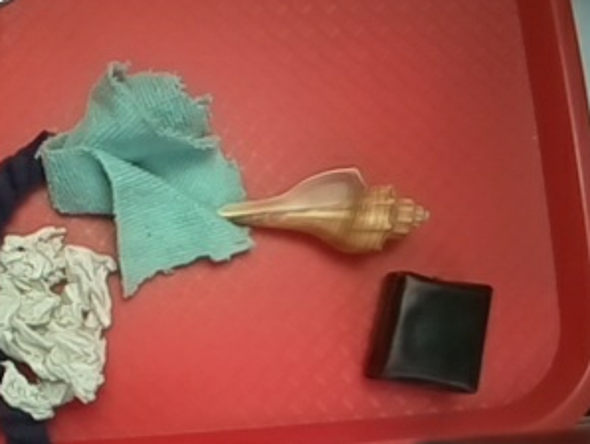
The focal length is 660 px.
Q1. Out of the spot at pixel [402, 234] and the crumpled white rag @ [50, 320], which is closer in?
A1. The crumpled white rag @ [50, 320] is nearer.

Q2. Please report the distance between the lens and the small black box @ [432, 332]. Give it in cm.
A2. Approximately 28 centimetres.

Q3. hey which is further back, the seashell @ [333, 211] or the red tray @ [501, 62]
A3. The red tray.

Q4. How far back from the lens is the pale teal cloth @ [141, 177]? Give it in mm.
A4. That's 257 millimetres.

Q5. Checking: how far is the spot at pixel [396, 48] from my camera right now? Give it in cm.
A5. About 32 centimetres.

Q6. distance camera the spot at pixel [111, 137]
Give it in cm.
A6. 25 centimetres or so.

